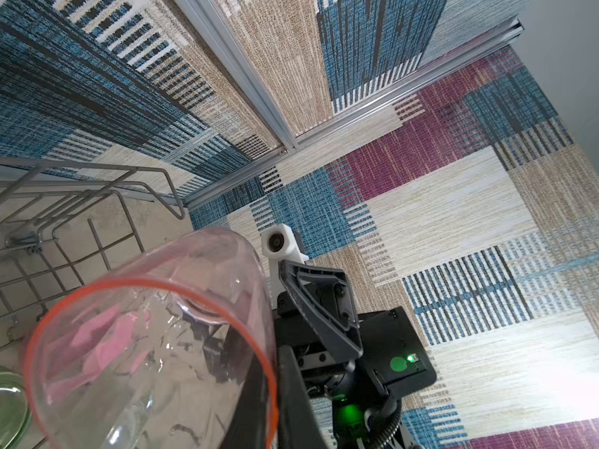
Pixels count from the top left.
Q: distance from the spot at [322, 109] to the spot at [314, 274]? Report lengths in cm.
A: It comes to 52.7 centimeters.
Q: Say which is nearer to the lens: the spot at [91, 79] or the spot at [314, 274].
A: Going with the spot at [314, 274].
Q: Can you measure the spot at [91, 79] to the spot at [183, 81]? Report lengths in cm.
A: I get 12.2 centimeters.
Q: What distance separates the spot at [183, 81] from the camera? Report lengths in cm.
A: About 37.5 centimeters from the camera.
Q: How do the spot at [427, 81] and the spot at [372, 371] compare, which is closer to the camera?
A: That would be the spot at [372, 371].
